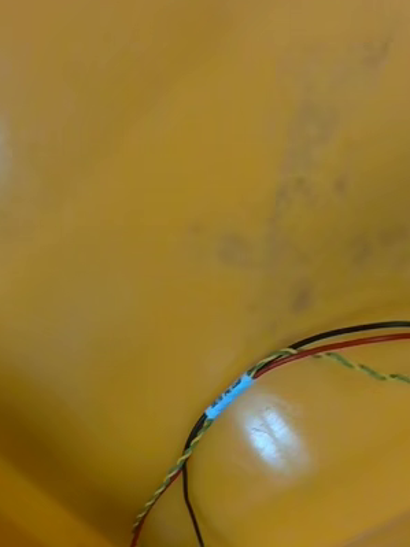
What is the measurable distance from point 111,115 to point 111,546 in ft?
0.607

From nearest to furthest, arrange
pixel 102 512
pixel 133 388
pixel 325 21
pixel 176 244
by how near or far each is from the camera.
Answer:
pixel 325 21, pixel 176 244, pixel 133 388, pixel 102 512

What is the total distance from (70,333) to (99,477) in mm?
69

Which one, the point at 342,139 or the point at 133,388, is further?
the point at 133,388

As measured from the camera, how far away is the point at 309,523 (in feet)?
0.750

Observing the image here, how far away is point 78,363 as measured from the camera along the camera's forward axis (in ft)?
0.639

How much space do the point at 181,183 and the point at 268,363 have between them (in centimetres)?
7.2

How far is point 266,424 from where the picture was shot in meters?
0.207

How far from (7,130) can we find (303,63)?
0.088m

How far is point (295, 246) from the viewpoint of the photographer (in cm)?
17.8

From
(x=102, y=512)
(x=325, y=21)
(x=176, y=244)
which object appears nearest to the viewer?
(x=325, y=21)

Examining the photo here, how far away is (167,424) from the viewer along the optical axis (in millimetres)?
206

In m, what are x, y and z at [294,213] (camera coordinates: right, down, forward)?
(0.027, -0.019, 0.173)

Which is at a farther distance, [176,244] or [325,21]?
[176,244]

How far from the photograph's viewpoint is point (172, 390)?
20.0 centimetres

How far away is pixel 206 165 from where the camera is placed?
0.166 meters

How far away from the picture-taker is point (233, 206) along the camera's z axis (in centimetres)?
17.2

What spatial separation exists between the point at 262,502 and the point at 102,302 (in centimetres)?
11.1

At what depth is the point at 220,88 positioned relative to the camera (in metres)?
0.158

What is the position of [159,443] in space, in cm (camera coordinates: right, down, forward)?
(-1.8, 6.7, 21.0)

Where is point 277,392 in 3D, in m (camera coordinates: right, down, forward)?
(0.027, 0.044, 0.201)

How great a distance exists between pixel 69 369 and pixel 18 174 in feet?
0.240
